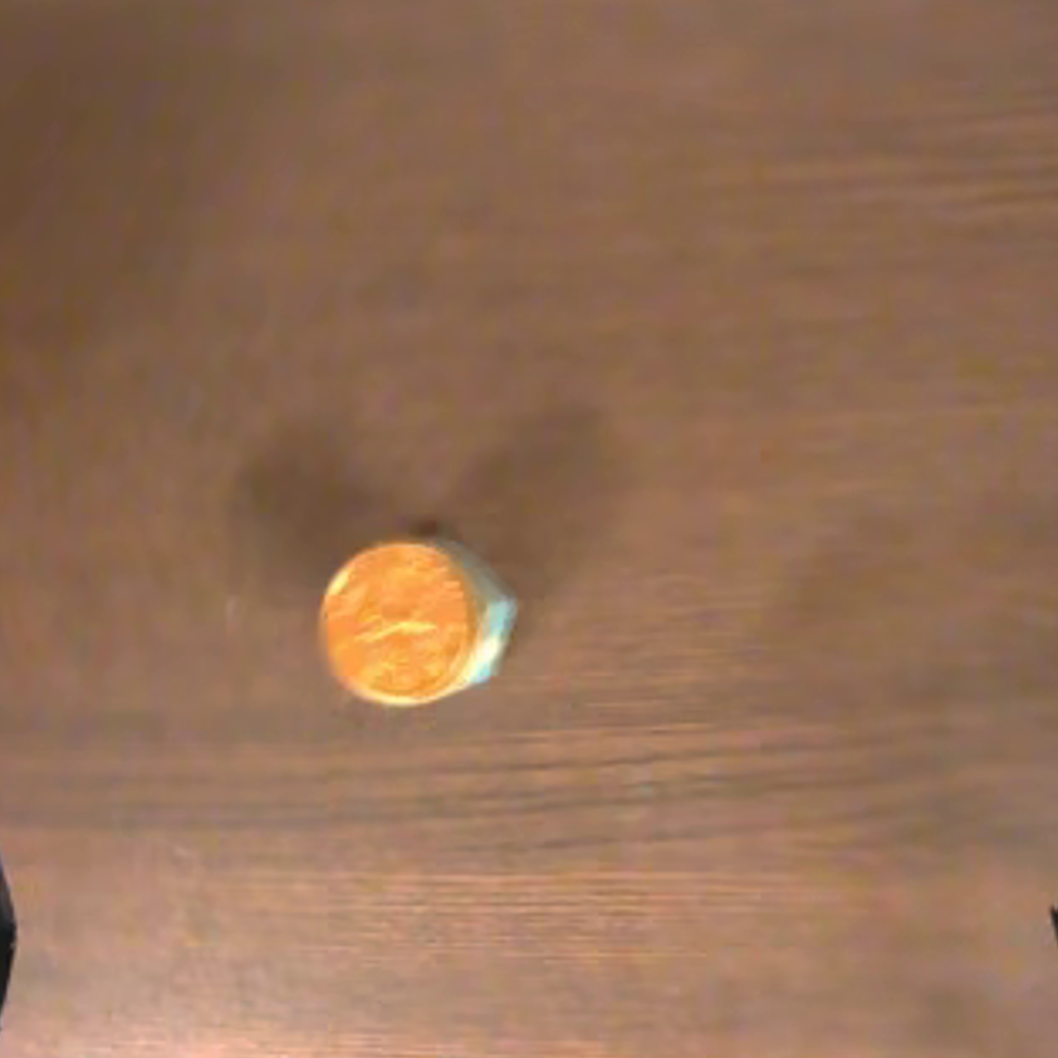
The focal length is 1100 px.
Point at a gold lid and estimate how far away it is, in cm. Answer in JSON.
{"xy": [397, 610], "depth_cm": 26.6}
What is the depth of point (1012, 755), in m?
0.29
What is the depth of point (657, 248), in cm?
32.3
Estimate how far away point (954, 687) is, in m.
0.29
